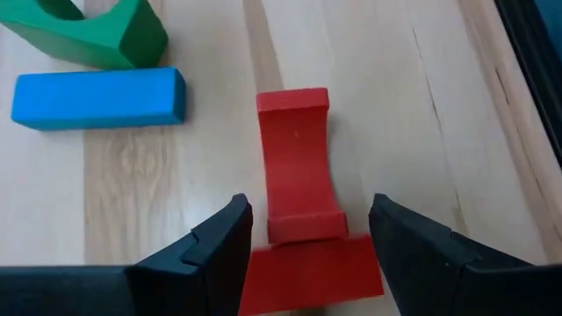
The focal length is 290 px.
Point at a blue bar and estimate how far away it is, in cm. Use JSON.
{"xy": [111, 99], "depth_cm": 13.0}
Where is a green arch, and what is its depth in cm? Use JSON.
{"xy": [116, 40], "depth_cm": 12.1}
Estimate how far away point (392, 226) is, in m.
0.085
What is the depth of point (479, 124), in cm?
14.6
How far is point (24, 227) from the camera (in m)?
0.131
